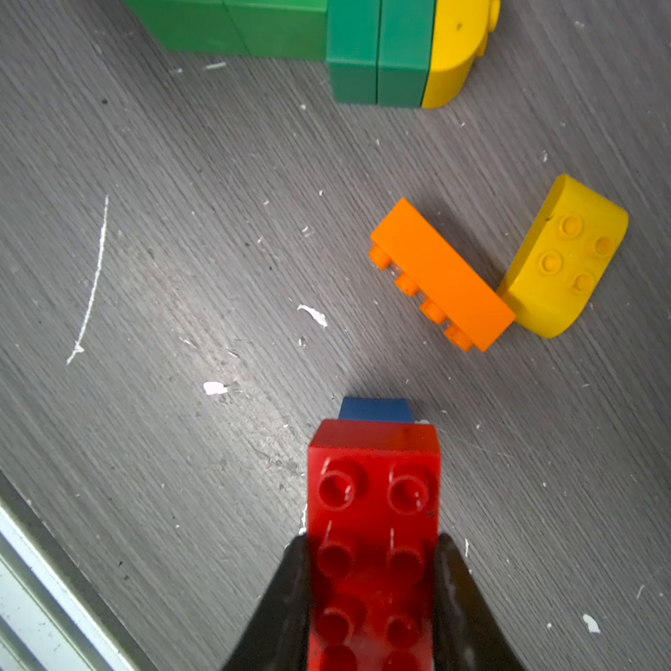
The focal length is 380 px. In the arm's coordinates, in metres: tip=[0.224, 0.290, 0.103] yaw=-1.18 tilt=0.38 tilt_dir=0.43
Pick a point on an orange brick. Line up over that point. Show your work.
Orange brick: pixel (439, 272)
Spot straight below the gripper: (378, 553)
Offset right in the picture ≈ 0.021 m
Offset up in the picture ≈ 0.070 m
Picture right, in the arm's axes = (cos(yaw), sin(yaw)) = (cos(-1.18), sin(-1.18)) = (0.381, -0.925)
Picture up, in the arm's axes = (-sin(yaw), cos(yaw)) = (0.925, 0.381)
Move = offset right × picture right + offset up × picture up = 0.021 × (0.381, -0.925) + 0.070 × (0.925, 0.381) = (0.073, 0.007) m
New position = tip + move = (0.224, 0.290) + (0.073, 0.007) = (0.297, 0.297) m
Length of the move = √(0.073² + 0.007²) = 0.073 m
Lined up already (within 0.02 m)? 0.073 ≥ 0.02, so no
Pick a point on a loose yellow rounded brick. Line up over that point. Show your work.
Loose yellow rounded brick: pixel (565, 258)
Spot straight below the gripper: (378, 553)
Offset right in the picture ≈ 0.075 m
Offset up in the picture ≈ 0.077 m
Picture right, in the arm's axes = (cos(yaw), sin(yaw)) = (cos(-1.18), sin(-1.18)) = (0.381, -0.925)
Picture up, in the arm's axes = (-sin(yaw), cos(yaw)) = (0.925, 0.381)
Move = offset right × picture right + offset up × picture up = 0.075 × (0.381, -0.925) + 0.077 × (0.925, 0.381) = (0.100, -0.040) m
New position = tip + move = (0.224, 0.290) + (0.100, -0.040) = (0.324, 0.250) m
Length of the move = √(0.100² + (-0.040)²) = 0.108 m
Lined up already (within 0.02 m)? 0.108 ≥ 0.02, so no
